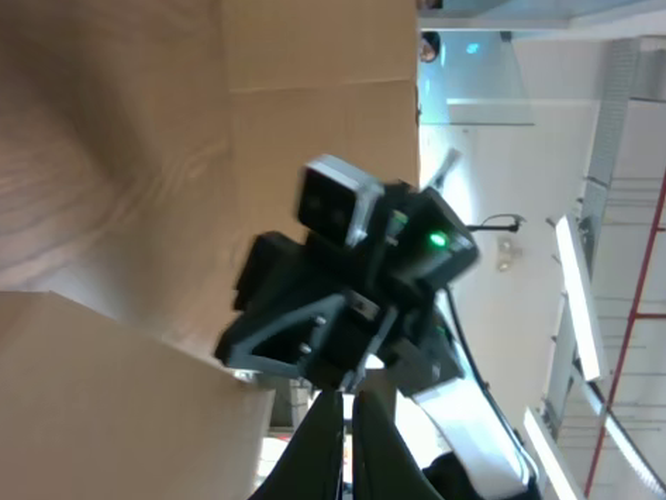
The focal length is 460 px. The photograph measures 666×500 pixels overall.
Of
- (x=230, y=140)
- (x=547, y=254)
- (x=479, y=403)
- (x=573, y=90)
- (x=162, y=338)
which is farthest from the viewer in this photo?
(x=547, y=254)

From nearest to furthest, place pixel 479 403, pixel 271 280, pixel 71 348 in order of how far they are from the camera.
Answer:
pixel 71 348 < pixel 271 280 < pixel 479 403

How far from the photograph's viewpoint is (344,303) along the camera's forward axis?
270 millimetres

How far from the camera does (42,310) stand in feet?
0.742

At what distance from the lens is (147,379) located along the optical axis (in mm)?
216

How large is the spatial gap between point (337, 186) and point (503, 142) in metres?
3.678

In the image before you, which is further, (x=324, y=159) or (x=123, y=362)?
(x=324, y=159)

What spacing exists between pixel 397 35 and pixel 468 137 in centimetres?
293.5

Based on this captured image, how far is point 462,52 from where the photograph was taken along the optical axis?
3.411m

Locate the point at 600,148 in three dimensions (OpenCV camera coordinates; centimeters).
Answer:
(203.4, -77.0, 339.8)

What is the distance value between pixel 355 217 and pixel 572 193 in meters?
3.922

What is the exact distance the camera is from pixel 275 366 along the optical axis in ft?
0.823

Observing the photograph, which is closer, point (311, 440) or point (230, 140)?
point (311, 440)

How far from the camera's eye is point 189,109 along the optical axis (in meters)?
0.698

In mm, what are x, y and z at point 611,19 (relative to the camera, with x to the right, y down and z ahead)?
(1400, -1160, 2236)

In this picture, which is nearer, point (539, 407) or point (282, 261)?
point (282, 261)

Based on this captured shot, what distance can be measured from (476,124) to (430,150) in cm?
40.4

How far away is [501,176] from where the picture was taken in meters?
3.661

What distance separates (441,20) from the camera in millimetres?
2428

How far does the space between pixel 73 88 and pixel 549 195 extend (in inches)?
150.76

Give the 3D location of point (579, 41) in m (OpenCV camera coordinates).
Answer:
(1.832, -1.549, 3.323)

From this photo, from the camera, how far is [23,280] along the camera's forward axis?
35.7 cm

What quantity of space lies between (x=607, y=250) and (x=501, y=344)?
1.294m
